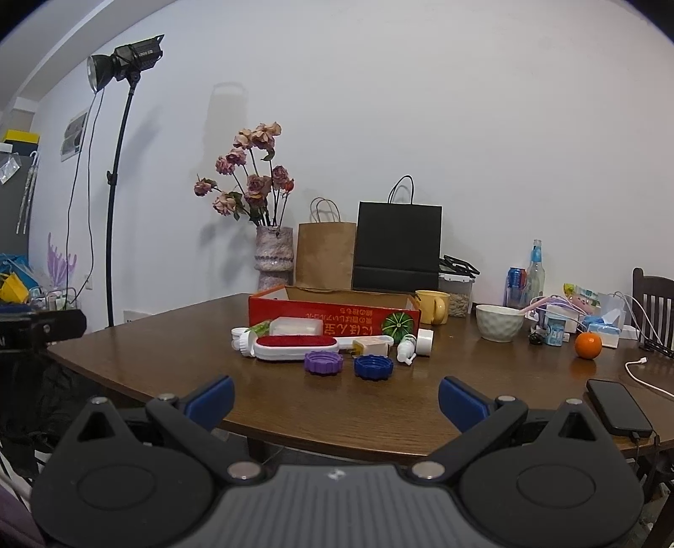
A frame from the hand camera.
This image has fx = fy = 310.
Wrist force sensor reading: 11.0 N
- What's the camera's distance to the red cardboard box at [329, 316]? I need it in m. Number only.
= 0.582
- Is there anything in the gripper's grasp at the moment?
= No, the gripper isn't holding or touching anything.
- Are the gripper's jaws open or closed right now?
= Open
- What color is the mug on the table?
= Yellow
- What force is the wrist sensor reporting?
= 11.0 N
- Estimate depth: the blue lid at [373, 367]. I need it in m. Number only.
= 0.412
- How far away from the viewer does the brown table at [169, 337] sit? I need it in m. Number only.
= 0.534
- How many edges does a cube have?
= A cube has twelve edges.
